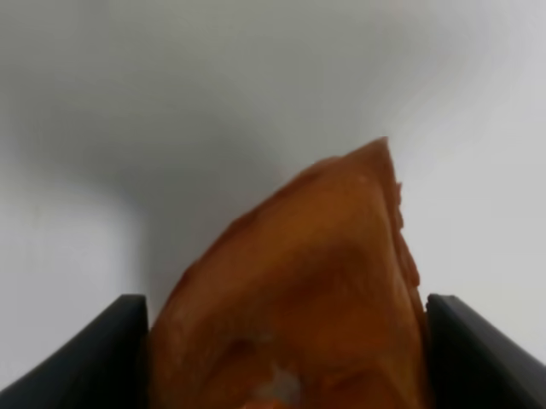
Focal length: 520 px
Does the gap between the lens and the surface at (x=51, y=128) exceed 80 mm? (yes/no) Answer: Yes
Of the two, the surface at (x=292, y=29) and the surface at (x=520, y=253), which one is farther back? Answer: The farther one is the surface at (x=520, y=253).
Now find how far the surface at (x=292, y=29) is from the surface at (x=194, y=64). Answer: Straight line: 25 mm.
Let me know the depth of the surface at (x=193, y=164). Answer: Around 131 mm.
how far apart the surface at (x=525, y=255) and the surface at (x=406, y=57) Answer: Straight line: 69 mm.
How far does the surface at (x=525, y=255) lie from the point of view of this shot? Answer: I'd say 153 mm.
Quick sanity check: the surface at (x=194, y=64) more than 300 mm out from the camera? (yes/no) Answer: No
